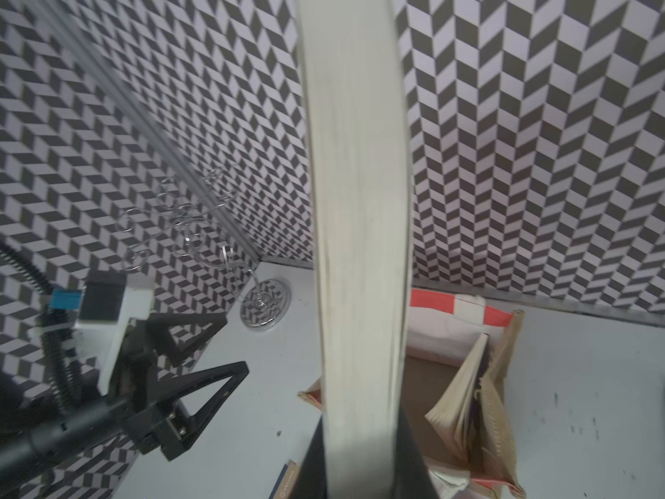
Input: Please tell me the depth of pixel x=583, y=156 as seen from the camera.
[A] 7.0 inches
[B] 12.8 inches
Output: B
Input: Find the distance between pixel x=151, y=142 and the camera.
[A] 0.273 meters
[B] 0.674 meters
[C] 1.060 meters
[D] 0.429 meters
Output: B
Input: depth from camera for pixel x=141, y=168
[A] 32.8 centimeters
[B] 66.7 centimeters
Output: B
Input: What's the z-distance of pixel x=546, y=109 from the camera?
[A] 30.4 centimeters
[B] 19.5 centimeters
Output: A
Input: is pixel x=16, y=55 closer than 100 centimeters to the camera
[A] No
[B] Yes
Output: B
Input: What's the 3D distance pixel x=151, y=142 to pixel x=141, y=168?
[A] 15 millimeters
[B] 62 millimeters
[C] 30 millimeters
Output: B
